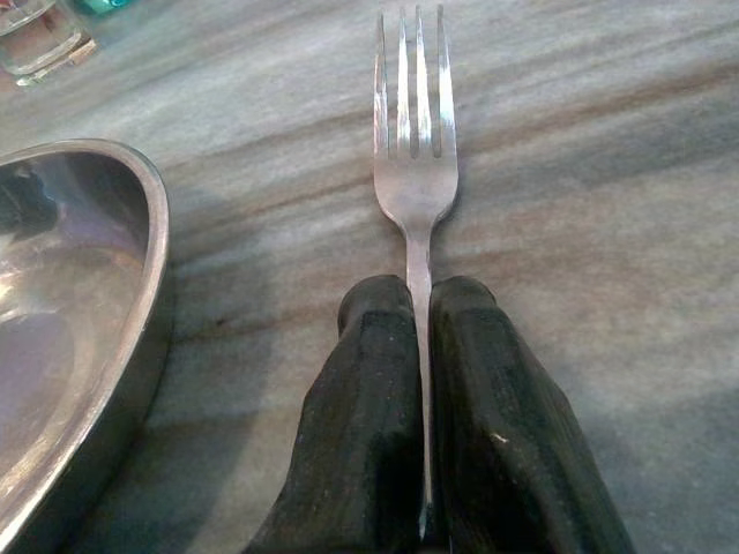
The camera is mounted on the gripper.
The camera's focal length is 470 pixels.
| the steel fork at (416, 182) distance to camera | 5 inches |
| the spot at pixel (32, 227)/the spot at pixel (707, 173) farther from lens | the spot at pixel (32, 227) |
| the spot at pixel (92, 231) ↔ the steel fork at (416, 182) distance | 4 inches |
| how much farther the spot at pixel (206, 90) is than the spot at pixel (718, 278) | 5 inches |
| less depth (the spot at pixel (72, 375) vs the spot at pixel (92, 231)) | the spot at pixel (72, 375) |
